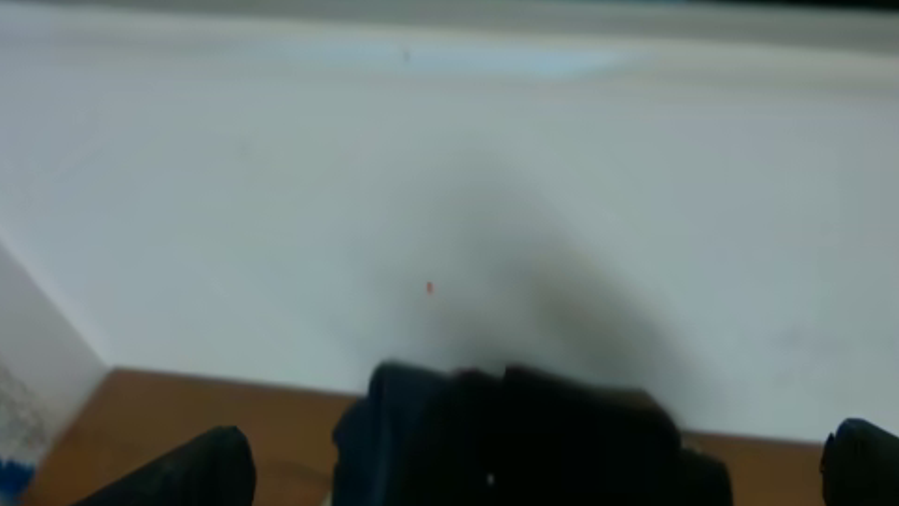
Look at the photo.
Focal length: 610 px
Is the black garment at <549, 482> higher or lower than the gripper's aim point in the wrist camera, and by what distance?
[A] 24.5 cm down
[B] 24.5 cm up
A

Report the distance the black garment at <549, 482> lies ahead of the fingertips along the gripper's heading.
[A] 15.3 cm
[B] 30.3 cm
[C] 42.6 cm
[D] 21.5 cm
D

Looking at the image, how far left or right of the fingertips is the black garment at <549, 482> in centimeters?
0.6 cm right

